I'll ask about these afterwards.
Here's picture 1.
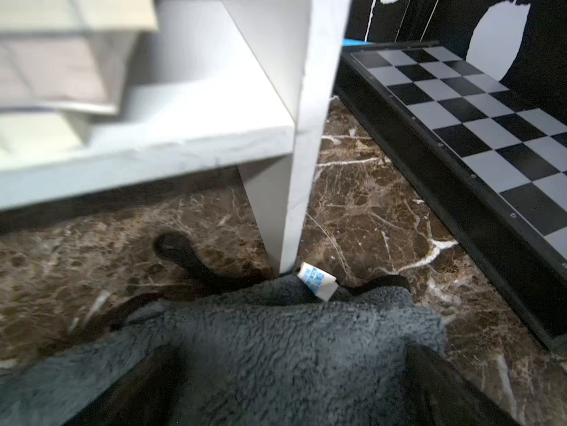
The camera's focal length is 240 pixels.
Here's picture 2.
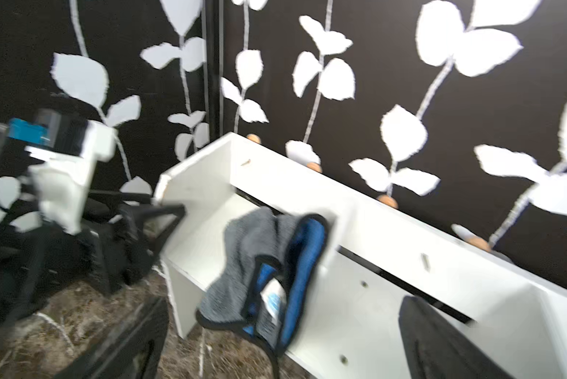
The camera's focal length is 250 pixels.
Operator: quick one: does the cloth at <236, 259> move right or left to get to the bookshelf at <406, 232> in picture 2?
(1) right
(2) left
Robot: 1
